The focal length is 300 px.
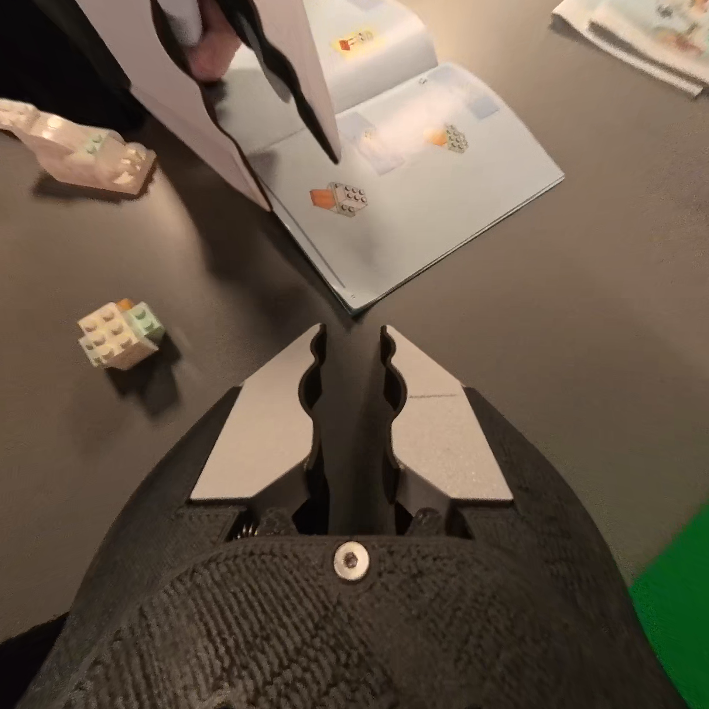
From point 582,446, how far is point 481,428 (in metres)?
0.104

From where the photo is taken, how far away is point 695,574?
11.3cm

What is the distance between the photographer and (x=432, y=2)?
0.795 feet

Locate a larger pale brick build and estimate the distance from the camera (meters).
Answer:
[88,157], 0.164 meters

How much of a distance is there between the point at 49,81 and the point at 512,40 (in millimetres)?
322

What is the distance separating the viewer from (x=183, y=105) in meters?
0.121

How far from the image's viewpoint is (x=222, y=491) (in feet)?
0.213

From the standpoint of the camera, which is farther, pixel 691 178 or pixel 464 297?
pixel 691 178

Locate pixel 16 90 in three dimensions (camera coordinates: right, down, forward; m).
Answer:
(-0.208, -0.163, 0.183)

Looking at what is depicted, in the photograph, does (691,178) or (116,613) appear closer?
(116,613)

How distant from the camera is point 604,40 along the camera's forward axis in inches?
9.20

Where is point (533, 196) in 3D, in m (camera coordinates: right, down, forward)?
(0.113, -0.100, 0.189)

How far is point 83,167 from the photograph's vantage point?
0.543 feet

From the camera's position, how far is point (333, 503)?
13.4cm

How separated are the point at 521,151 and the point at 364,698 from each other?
26.3 centimetres

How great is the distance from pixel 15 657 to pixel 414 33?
398 mm

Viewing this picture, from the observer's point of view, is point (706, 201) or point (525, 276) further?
point (706, 201)

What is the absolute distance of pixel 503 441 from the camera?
0.250ft
